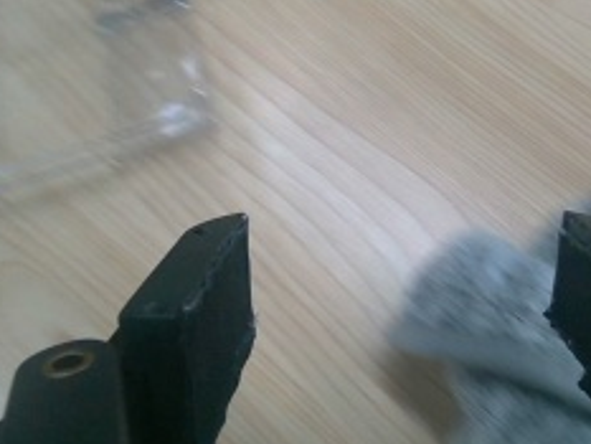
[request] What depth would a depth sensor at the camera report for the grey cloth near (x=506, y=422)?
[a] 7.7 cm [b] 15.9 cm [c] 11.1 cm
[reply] b
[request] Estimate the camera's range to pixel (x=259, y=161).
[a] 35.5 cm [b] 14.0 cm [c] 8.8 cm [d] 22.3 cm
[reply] d
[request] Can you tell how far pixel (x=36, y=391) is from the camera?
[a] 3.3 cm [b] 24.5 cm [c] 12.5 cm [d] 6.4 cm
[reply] d
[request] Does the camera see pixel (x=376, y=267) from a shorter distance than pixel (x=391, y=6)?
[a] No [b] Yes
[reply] b
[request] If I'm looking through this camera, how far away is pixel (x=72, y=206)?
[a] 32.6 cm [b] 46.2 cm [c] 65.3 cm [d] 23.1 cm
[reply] d
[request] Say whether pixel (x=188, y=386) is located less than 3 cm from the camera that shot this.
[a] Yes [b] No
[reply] b
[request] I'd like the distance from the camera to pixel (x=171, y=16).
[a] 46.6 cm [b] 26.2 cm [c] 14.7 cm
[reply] b
